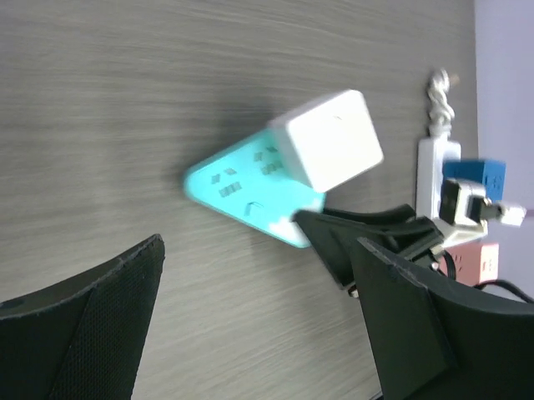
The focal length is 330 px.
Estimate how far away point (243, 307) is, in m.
0.34
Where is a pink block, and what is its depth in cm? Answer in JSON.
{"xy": [476, 258], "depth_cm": 46.2}
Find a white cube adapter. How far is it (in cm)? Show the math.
Location: (327, 141)
Endpoints: (284, 163), (370, 120)
Apparent size = √((370 - 284)² + (163 - 120)²) = 96 px
Physical size ≈ 7.4 cm
Distance from the camera = focal length × physical size / apparent size = 330 × 7.4 / 96 = 25.4 cm
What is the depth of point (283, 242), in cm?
37.1
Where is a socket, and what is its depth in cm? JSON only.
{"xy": [436, 150], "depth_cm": 49.2}
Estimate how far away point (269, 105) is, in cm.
35.4
